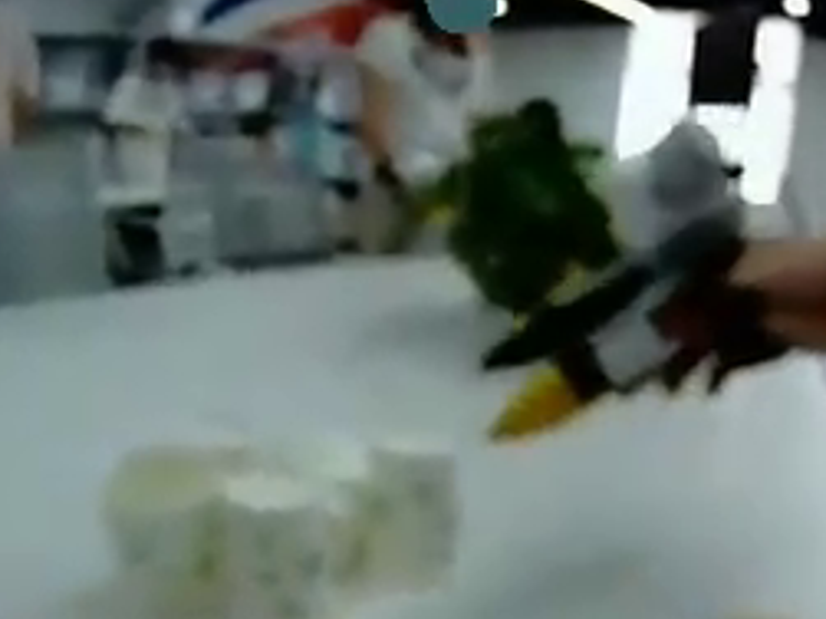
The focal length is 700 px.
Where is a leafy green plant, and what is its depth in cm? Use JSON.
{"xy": [528, 222], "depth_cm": 79.7}
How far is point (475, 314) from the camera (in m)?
1.092
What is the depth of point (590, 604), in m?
0.420
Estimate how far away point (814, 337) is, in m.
0.351
